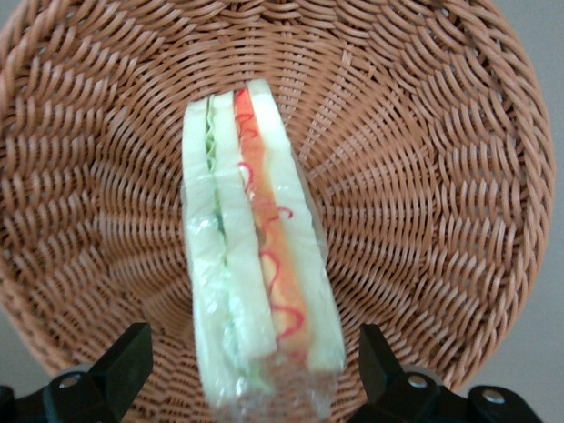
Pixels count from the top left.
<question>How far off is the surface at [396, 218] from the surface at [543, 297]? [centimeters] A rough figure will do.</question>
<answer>About 12 cm.</answer>
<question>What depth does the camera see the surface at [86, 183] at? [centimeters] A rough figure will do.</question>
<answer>About 22 cm.</answer>
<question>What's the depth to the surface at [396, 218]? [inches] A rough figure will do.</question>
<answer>About 9 in.</answer>
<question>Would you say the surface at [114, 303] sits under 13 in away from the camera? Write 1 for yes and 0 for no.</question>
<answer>1</answer>
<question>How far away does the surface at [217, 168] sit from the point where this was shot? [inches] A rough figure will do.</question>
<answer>About 6 in.</answer>
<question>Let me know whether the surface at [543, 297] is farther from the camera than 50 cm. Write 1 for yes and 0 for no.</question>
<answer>0</answer>
